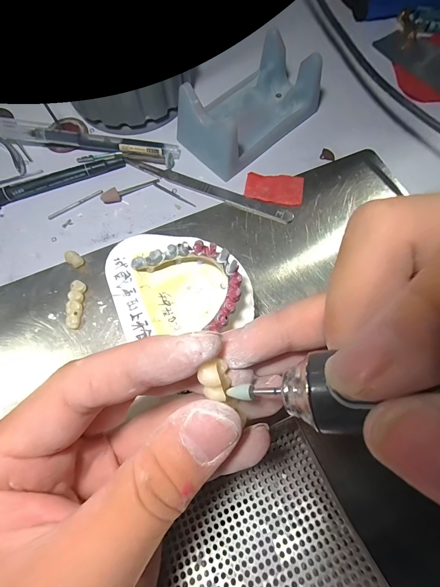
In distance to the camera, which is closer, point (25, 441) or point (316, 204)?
point (25, 441)

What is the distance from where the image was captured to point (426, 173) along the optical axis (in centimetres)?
24.0

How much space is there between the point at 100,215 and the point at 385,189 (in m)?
0.214

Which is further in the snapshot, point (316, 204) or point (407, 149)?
point (407, 149)

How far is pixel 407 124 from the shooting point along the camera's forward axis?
237 mm

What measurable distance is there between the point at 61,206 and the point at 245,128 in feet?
0.512

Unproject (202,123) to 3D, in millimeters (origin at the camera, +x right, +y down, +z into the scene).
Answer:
(-12, -120, 204)

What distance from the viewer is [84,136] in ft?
0.734

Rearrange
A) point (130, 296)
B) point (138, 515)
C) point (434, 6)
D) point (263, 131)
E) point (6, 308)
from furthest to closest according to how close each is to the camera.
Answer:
1. point (434, 6)
2. point (263, 131)
3. point (6, 308)
4. point (130, 296)
5. point (138, 515)

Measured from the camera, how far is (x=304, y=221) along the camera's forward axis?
8.32 inches

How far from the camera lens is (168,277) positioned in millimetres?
145

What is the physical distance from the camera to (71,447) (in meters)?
0.101

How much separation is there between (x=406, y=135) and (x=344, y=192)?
8.4cm

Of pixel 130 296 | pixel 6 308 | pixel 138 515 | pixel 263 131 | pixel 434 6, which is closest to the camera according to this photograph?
pixel 138 515

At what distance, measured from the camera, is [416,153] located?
0.240 m

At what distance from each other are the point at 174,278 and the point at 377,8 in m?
0.345

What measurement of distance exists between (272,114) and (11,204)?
21.8 centimetres

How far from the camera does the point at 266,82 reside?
24.1 centimetres

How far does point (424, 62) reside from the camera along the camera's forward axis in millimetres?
276

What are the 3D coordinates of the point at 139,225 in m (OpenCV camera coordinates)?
(-0.060, -0.051, 0.213)

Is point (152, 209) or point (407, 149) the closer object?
point (152, 209)

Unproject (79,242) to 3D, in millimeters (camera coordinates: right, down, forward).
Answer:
(-102, -37, 209)
